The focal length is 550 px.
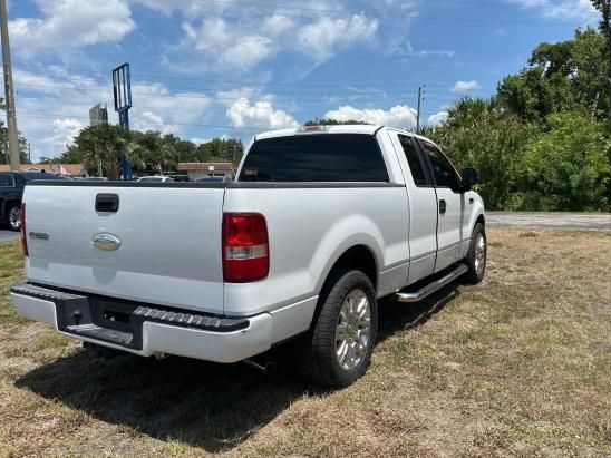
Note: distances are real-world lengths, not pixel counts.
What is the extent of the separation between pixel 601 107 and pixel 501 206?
20.2 m

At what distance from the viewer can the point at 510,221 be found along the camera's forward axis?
16.3 meters

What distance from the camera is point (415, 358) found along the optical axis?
4.48 meters

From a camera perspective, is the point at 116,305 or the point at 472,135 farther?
the point at 472,135

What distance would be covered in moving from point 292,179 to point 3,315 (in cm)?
346

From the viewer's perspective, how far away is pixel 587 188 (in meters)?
24.4

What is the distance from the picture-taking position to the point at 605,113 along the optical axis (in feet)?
122

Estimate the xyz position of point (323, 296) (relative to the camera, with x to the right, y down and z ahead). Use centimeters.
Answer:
(12, 45, 367)

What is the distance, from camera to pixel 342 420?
3.40 meters

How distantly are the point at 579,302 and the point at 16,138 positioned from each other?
19.3 meters

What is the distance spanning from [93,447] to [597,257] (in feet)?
26.6

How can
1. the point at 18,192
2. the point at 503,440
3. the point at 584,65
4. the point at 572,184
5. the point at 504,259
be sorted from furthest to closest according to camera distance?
the point at 584,65
the point at 572,184
the point at 18,192
the point at 504,259
the point at 503,440

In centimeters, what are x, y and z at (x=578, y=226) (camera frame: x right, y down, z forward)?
(690, -6, 1388)

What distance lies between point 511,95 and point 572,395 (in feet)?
132

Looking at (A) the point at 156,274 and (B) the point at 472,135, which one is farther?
(B) the point at 472,135

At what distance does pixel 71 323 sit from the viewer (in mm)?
3542

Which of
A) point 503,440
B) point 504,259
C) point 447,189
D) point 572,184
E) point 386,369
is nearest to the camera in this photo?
point 503,440

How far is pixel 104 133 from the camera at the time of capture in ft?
146

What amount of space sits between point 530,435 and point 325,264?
5.16ft

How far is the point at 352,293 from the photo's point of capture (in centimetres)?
391

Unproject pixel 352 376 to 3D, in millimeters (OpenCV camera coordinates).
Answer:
(336, 1043, 3902)

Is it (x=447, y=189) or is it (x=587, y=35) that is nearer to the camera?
(x=447, y=189)

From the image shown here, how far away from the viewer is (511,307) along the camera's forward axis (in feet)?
19.8
